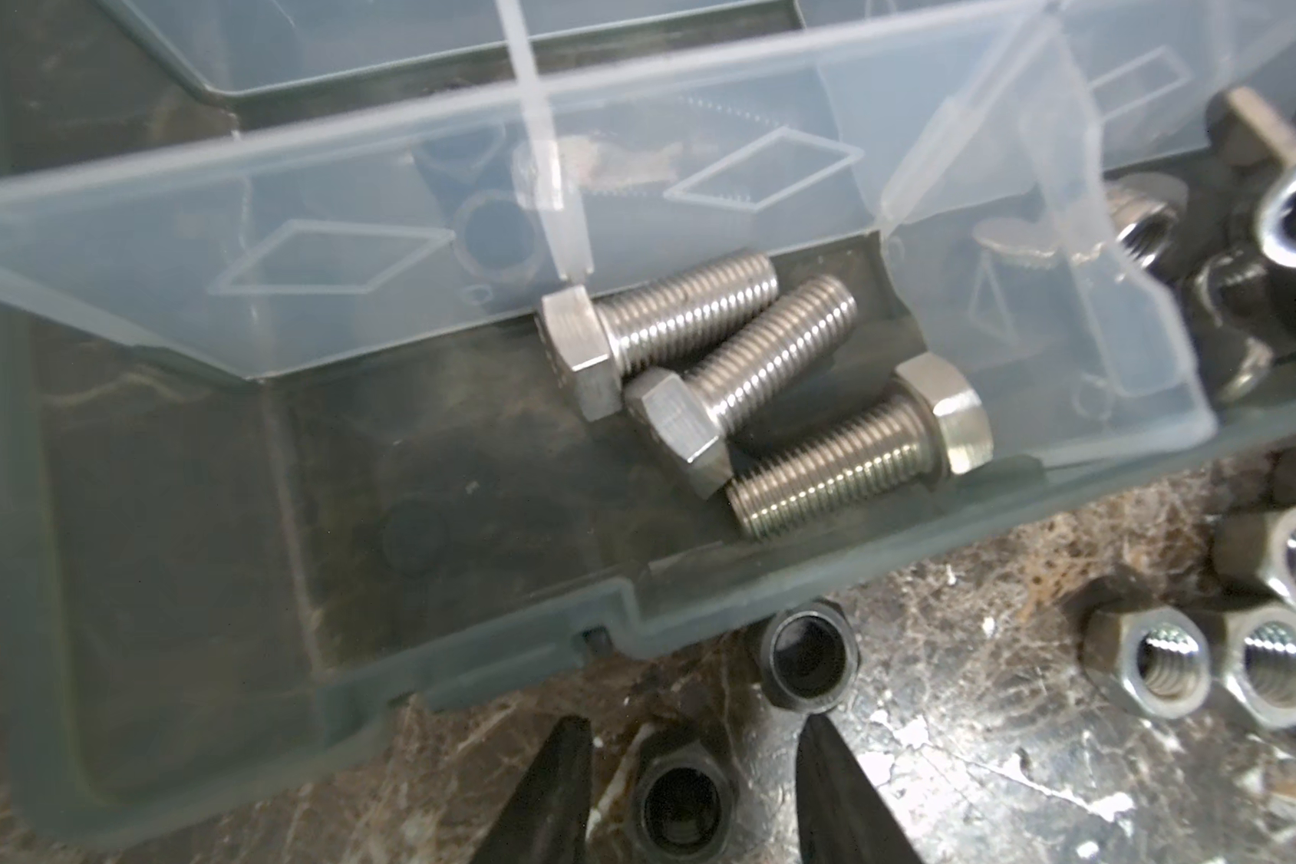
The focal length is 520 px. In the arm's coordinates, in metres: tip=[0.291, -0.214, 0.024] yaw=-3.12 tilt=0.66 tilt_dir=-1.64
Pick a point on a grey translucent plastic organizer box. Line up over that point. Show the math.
Grey translucent plastic organizer box: pixel (348, 532)
Going straight down, the gripper lands at: (684, 721)
Error right in the picture ~ -0.071 m
Error up in the picture ~ 0.038 m
Picture right, in the arm's axes = (cos(yaw), sin(yaw)) = (cos(-3.12), sin(-3.12)) = (-1.000, -0.022)
Picture up, in the arm's axes = (-sin(yaw), cos(yaw)) = (0.022, -1.000)
Move = error right * picture right + error up * picture up = -0.071 * (-1.000, -0.022) + 0.038 * (0.022, -1.000) = (0.072, -0.036) m
Target = tip + move = (0.291, -0.214) + (0.072, -0.036) = (0.363, -0.250) m
Length of the move = sqrt(0.072**2 + (-0.036)**2) = 0.080 m
Already lined up (within 0.02 m)? 0.080 >= 0.02, so no
